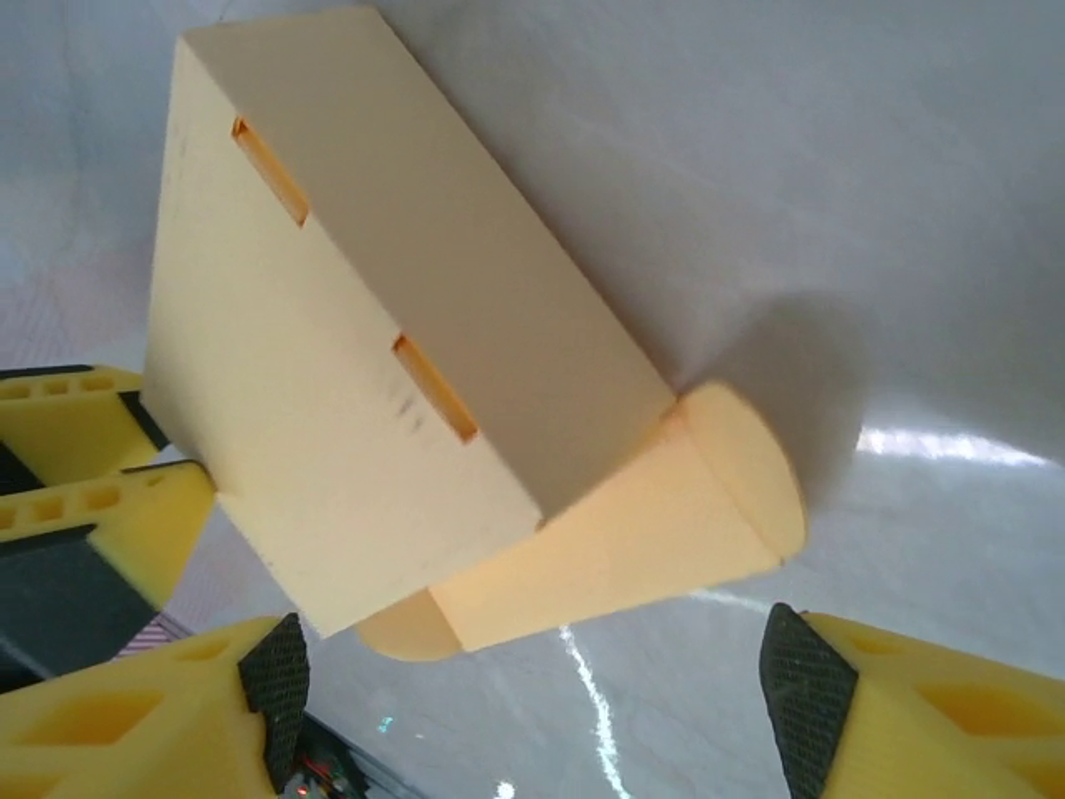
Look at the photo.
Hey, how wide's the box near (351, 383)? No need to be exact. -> 15 centimetres
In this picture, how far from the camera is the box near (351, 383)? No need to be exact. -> 12 centimetres
